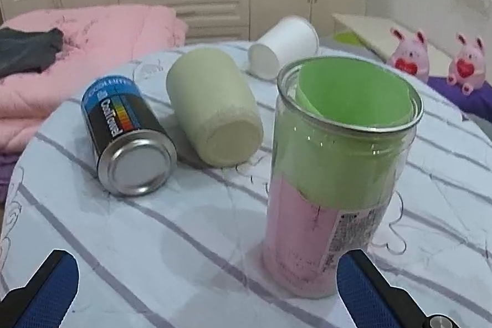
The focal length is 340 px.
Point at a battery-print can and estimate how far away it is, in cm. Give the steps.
Pixel: (134, 150)
Edge pixels: (93, 142), (161, 126)
Apparent span = sqrt((161 - 93)^2 + (142 - 126)^2) = 70 px
Real span ≈ 5.4 cm
Depth = focal length * real span / apparent span = 340 * 5.4 / 70 = 26.2 cm
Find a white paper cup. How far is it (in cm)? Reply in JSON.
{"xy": [291, 40], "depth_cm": 42.0}
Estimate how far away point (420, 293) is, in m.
0.183
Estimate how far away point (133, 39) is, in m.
1.127
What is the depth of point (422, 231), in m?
0.224
